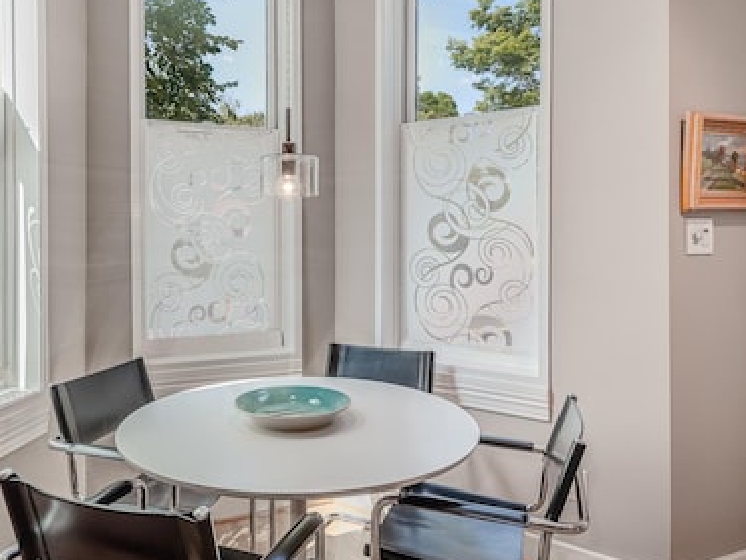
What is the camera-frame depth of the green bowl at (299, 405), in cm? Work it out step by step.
Edge pixels: (235, 404), (350, 404)
Actual size parallel to the image plane ~ 34.4 cm
Size in pixels = 350 - 235 = 115 px
Focal length ~ 620 px
Distance from the camera = focal length * actual size / size in pixels = 620 * 34.4 / 115 = 185.5 cm
